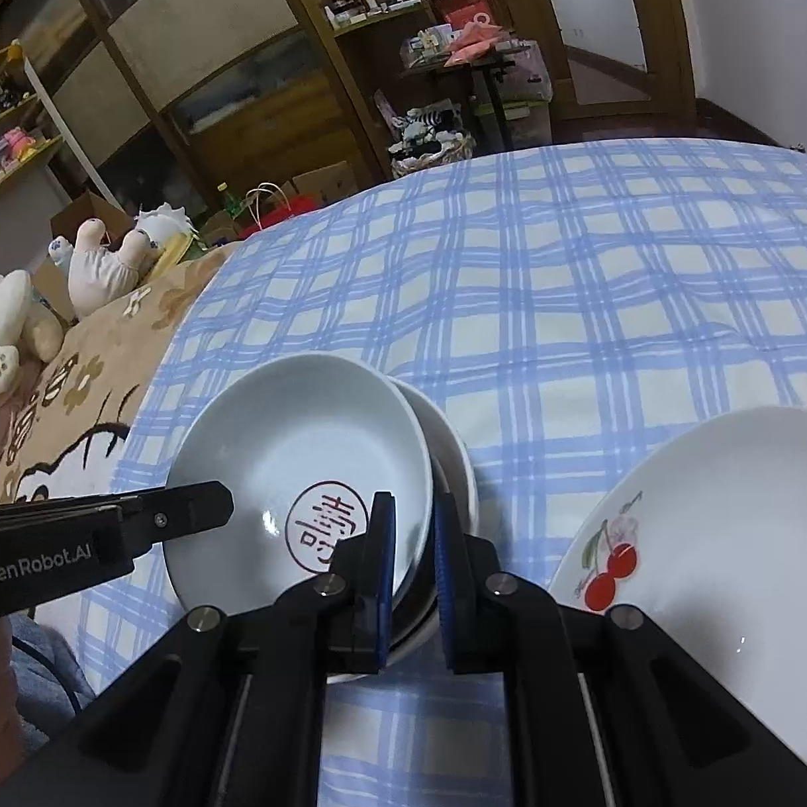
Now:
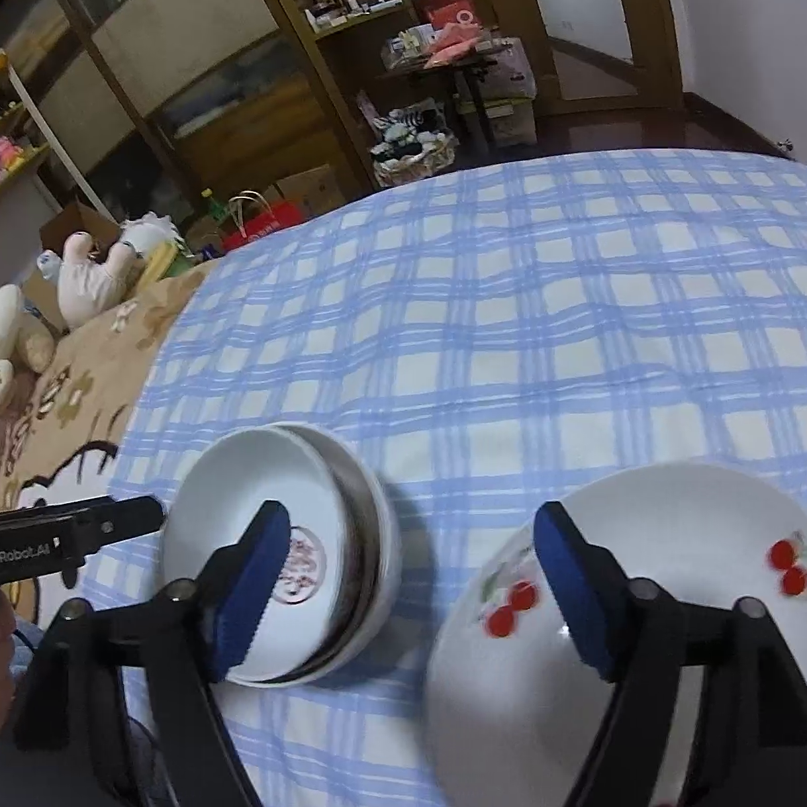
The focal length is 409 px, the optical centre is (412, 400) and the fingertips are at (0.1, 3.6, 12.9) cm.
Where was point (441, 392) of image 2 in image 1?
[504, 352]
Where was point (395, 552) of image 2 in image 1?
[476, 522]
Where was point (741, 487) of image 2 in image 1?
out of view
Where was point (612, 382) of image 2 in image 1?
[683, 340]
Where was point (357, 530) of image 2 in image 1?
[435, 497]
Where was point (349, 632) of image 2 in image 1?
[417, 619]
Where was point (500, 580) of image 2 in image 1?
[600, 542]
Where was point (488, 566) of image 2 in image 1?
[590, 523]
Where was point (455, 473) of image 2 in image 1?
[527, 435]
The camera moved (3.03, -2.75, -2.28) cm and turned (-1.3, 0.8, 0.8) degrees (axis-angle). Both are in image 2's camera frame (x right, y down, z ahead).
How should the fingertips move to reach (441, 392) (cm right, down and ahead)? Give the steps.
Match in image 1: (504, 352)
Lens distortion: small
Corrected for the turn = (504, 352) rotated by (1.3, -0.8, -0.8) degrees = (498, 341)
Disparity in x = 498 − 441 = 57 px
Pixels from centre = 498 − 412 = 86 px
Depth = (focal length × move right − pixels from centre × move ahead) ÷ disparity = (409 × 3.03 − 86 × (-2.28)) ÷ 57 = (1239.27 − (-196.08)) ÷ 57 = 1435.35 ÷ 57 = 25.2 cm
Right of the camera = (x − centre x) × depth ÷ focal length = (441 − 412) × 25.2 ÷ 409 = 1.8 cm
Down from the camera = (y − centre y) × depth ÷ focal length = (392 − 400) × 25.2 ÷ 409 = -0.5 cm
Offset = (right, down, depth) − fingertips = (1.8, -0.5, 25.2) − (0.1, 3.6, 12.9) = (1.7, -4.1, 12.3) cm
Would closing now pinch that exact spot? no
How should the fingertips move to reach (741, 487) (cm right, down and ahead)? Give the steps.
Match in image 1: out of view, so can't triangulate
Depth by eye ≈ 12.8 cm
Right of the camera ≈ 13.9 cm
Down from the camera ≈ 3.7 cm
Offset = (right, down, depth) − fingertips = (13.9, 3.7, 12.8) − (0.1, 3.6, 12.9) = (13.8, 0.1, -0.1) cm
Would closing now pinch that exact spot? no
